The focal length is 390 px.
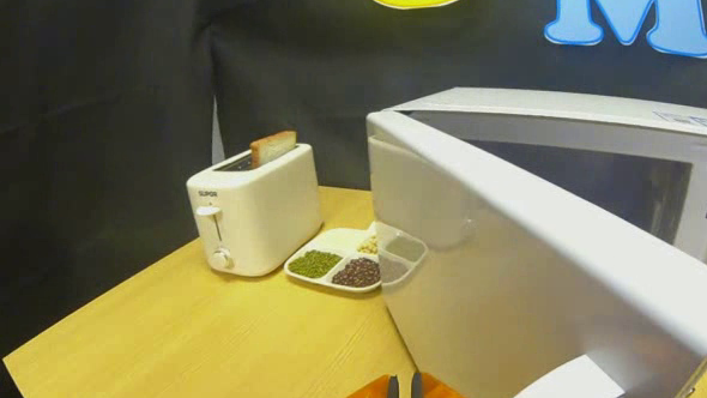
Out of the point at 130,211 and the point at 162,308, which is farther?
the point at 130,211

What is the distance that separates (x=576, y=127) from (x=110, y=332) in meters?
0.597

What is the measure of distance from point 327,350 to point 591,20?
0.756 metres

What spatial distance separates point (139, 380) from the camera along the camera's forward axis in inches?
13.36

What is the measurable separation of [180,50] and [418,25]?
2.081 ft

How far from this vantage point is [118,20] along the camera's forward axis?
28.86 inches

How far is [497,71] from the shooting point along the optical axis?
69.4cm

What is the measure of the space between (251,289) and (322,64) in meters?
0.616

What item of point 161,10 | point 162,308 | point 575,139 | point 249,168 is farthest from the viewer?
point 161,10

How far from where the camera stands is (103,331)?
42.8 centimetres

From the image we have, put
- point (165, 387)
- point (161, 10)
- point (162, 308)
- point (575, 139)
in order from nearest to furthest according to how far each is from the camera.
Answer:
point (575, 139) → point (165, 387) → point (162, 308) → point (161, 10)

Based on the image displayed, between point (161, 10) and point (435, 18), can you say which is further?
point (161, 10)

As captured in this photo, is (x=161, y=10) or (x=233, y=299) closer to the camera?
(x=233, y=299)

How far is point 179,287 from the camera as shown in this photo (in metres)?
0.535

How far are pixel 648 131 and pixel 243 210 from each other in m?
0.473

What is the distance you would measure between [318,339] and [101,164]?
733 mm

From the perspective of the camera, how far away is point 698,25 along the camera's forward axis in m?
0.442

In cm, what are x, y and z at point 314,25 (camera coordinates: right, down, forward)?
(-10.6, -47.0, 84.8)

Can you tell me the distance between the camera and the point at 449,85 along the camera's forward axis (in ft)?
2.470

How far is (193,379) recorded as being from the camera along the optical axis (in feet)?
1.133

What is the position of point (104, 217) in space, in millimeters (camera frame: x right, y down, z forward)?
(-604, 38, 809)

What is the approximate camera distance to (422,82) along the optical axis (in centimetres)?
77.6

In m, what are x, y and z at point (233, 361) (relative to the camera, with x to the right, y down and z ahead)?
(-0.135, 0.194, 0.373)
